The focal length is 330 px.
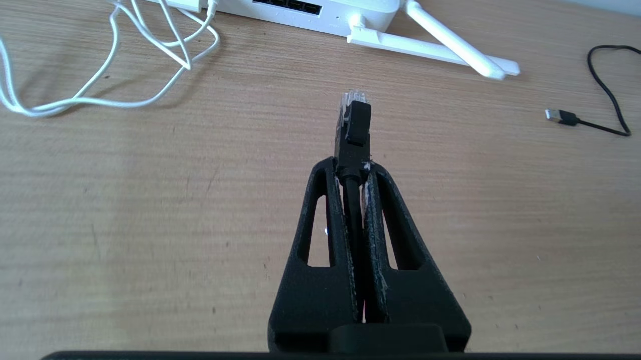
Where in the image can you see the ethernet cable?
(354,131)

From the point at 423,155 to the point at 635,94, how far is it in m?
0.30

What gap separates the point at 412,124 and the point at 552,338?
180 millimetres

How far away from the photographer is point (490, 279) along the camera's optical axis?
225mm

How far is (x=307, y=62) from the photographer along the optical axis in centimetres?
26.1

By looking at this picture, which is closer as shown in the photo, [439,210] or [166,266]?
[166,266]

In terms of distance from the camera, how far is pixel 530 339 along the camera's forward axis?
21.5 centimetres

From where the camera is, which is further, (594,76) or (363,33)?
(594,76)

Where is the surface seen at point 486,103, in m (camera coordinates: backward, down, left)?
(-0.291, -0.073, -0.150)

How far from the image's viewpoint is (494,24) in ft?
1.13

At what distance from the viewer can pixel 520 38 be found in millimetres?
347

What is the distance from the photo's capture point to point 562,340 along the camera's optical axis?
0.715ft

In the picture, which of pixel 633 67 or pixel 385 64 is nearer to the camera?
pixel 385 64

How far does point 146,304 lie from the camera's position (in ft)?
0.58

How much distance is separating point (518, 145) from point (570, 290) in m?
0.12

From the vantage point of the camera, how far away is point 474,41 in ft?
1.06

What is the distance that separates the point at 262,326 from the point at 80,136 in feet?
0.53

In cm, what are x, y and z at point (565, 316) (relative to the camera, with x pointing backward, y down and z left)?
(-22.4, 9.4, -17.1)
